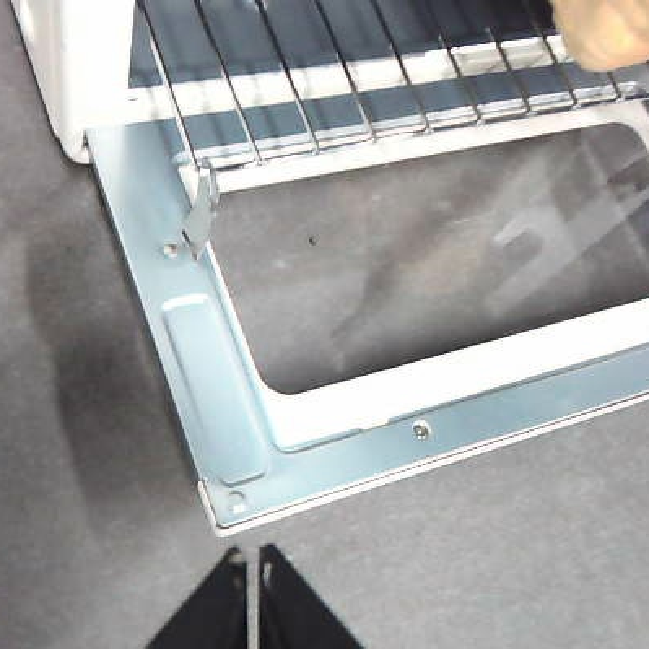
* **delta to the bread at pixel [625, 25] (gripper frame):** right 13.7 cm; up 10.3 cm; forward 18.9 cm
